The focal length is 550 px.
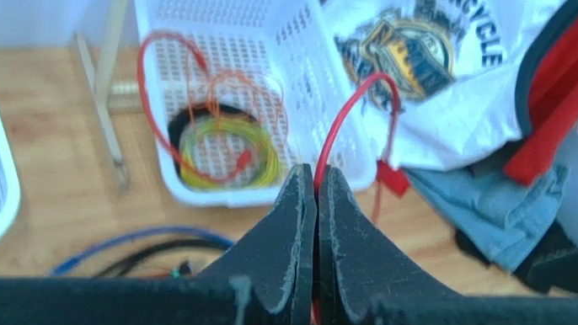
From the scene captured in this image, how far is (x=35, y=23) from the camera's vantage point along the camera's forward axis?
0.729 meters

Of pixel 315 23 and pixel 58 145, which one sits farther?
pixel 315 23

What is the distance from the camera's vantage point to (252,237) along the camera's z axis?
0.096 m

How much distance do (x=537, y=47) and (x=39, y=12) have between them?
2.139ft

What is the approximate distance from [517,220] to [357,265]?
77.3 cm

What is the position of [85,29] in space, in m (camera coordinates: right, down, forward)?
(-0.284, -0.187, 0.768)

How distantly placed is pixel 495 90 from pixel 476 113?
0.136ft

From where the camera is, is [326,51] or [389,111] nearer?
[326,51]

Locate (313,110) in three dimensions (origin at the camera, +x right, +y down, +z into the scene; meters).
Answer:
(0.035, -0.075, 0.777)

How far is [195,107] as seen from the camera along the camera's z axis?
0.717 m

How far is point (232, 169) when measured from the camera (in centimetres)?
69.9

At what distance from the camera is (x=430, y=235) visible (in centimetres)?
76.8

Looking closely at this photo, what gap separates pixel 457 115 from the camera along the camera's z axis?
0.758 meters

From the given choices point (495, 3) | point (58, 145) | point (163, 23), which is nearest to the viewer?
point (58, 145)

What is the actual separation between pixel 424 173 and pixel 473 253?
137 millimetres

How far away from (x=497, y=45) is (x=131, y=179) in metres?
0.504

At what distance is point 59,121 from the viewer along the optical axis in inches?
26.90

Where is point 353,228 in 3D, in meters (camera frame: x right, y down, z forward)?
(0.012, 0.012, 0.099)

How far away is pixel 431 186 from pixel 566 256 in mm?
465

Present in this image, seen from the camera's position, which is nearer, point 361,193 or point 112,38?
point 112,38

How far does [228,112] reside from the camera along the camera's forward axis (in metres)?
0.736

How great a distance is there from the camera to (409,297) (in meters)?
0.033

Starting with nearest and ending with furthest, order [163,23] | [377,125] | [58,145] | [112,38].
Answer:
[112,38] < [58,145] < [163,23] < [377,125]
